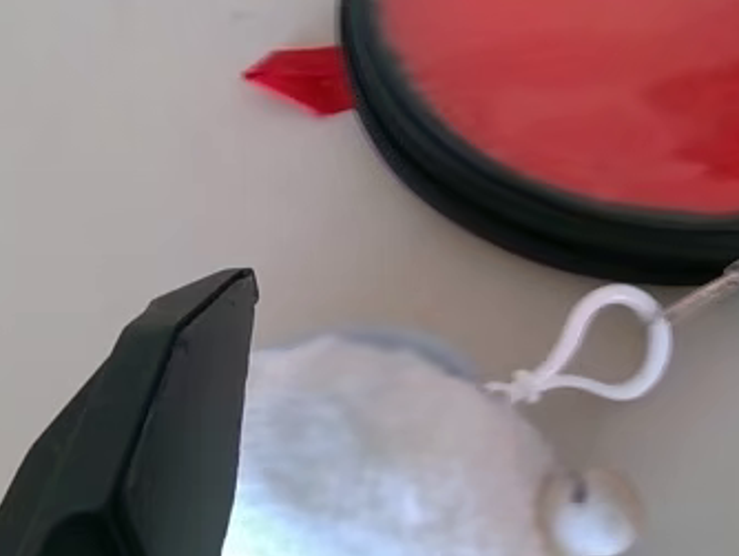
Operator: When you look at this picture and think about how far things are from the camera, which would you say is nearer, the surface at [671, 149] or the surface at [206, 550]?
Robot: the surface at [206, 550]
Operator: Give me the range from the camera to the surface at [552, 213]. [mm] A rough figure will do. Say it as you would aloud.
Robot: two hundred fourteen millimetres
Operator: which is deeper the surface at [452, 348] or the surface at [631, 45]
Robot: the surface at [631, 45]
